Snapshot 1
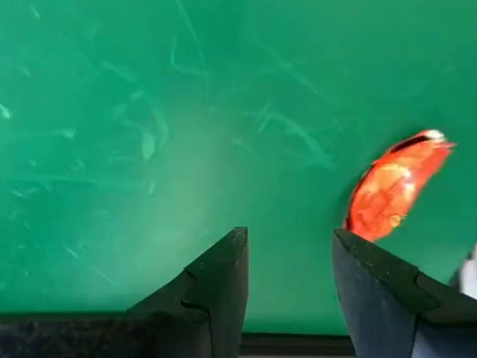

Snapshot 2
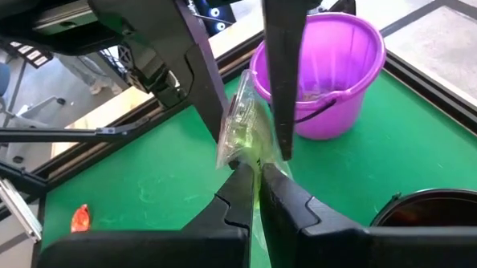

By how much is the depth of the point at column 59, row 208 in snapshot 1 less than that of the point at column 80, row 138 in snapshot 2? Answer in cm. 33.7 centimetres
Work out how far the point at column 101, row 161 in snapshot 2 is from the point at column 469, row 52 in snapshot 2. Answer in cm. approximately 174.1 centimetres
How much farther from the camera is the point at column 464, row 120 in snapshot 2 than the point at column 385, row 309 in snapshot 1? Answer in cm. 28.4 centimetres
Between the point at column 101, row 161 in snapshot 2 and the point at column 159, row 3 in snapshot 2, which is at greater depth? the point at column 101, row 161 in snapshot 2
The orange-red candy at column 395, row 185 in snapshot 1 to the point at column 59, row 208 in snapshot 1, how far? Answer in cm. approximately 18.2 centimetres
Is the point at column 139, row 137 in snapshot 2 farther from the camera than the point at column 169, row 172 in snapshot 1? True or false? true
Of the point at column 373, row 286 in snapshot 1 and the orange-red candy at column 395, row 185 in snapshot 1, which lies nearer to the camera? the point at column 373, row 286 in snapshot 1
